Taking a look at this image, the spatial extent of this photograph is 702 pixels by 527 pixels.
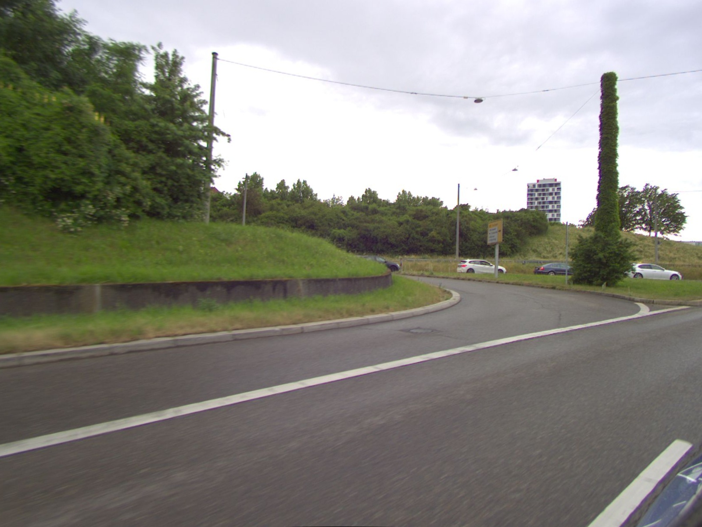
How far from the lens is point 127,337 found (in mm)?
7051

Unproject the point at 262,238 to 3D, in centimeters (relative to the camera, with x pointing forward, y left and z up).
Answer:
(1516, 312, 85)

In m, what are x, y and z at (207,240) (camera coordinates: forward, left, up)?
(13.29, 4.41, 0.68)

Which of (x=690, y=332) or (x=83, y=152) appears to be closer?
(x=690, y=332)

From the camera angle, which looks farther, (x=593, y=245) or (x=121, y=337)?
(x=593, y=245)

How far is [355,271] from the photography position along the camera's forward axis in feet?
46.0

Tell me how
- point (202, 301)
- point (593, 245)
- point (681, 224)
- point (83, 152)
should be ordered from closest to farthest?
point (202, 301) → point (83, 152) → point (593, 245) → point (681, 224)

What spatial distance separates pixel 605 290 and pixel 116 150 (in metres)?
21.3

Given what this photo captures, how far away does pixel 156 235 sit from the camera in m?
12.3

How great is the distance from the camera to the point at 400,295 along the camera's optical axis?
1390 centimetres

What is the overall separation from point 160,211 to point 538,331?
11.5 metres

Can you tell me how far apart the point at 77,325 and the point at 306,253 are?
8.75 meters

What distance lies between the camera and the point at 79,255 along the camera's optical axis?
10011mm

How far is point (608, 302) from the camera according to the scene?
633 inches

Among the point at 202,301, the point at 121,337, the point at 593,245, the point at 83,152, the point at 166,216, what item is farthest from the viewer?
the point at 593,245

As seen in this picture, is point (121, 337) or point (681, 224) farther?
point (681, 224)

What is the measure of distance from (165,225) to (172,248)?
5.19 ft

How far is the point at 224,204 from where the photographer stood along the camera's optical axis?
216ft

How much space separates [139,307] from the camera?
29.6ft

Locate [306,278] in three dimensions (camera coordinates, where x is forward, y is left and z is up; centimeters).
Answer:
(1209, 125, -40)

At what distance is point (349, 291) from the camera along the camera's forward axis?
13164 millimetres

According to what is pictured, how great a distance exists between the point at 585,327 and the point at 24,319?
36.6 ft

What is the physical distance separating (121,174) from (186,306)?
5725 millimetres
